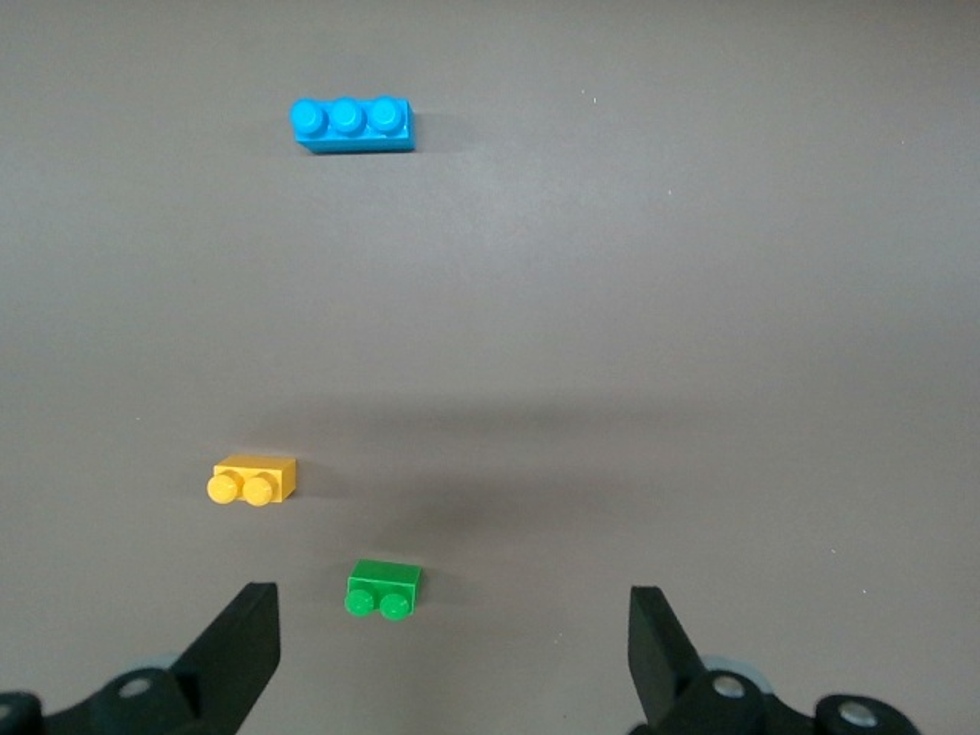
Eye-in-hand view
How close are the fingertips to the green brick, distance-wise? A rough figure will do. Reply in plain English.
Answer: 41 cm in a straight line.
How close are the fingertips to the yellow block, distance-wise? A rough figure will do. Reply in plain English.
Answer: 41 cm.
